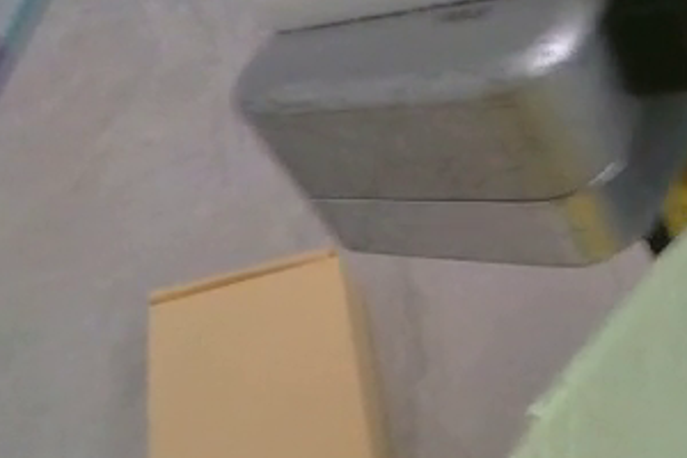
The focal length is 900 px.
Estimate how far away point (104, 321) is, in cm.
50.9
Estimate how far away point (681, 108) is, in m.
0.084
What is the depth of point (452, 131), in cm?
7.7
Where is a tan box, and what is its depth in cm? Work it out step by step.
Location: (269, 456)
Edge pixels: (149, 445), (378, 411)
Span in pixels = sqrt((378 - 149)^2 + (445 - 411)^2) = 232 px
True span ≈ 10.6 cm
Distance from the camera = focal length * true span / span in pixels = 900 * 10.6 / 232 = 41.1 cm
